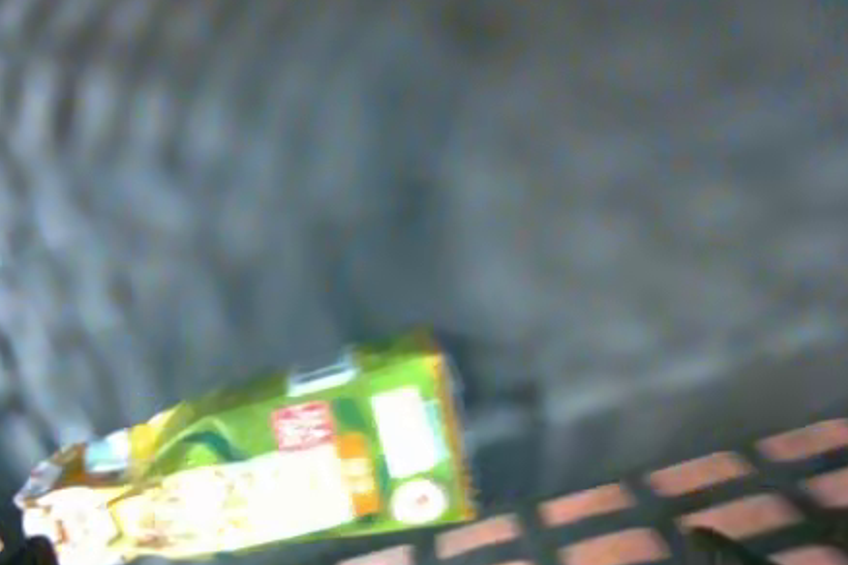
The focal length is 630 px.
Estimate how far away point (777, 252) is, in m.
0.203
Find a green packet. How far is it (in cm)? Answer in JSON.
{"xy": [314, 455], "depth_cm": 17.3}
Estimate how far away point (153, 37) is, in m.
0.191
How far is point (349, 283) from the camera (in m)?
0.208
